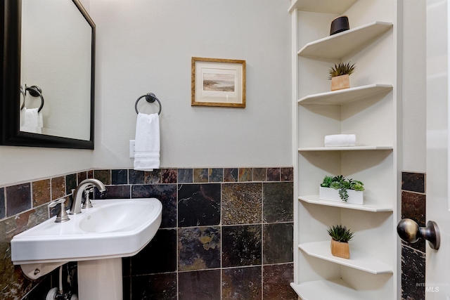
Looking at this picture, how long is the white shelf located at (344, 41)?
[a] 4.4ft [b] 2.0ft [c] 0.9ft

b

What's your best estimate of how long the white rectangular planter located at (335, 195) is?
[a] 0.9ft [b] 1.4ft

a

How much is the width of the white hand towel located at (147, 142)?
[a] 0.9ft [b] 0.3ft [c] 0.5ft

c

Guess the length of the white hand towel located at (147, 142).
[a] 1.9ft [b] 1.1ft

b

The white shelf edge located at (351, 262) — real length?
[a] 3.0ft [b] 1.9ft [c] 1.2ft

b

